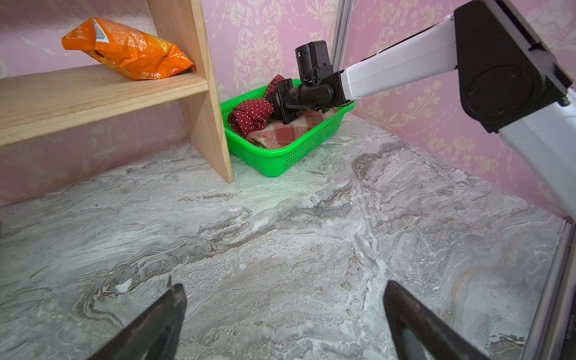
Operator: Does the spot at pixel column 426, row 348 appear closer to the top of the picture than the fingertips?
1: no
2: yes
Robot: 1
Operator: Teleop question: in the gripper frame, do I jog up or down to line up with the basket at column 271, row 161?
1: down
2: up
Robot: 1
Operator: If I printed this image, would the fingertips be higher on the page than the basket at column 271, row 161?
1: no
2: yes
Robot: 1
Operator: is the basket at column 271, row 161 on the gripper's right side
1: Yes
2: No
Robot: 2
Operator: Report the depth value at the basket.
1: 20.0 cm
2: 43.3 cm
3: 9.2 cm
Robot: 2
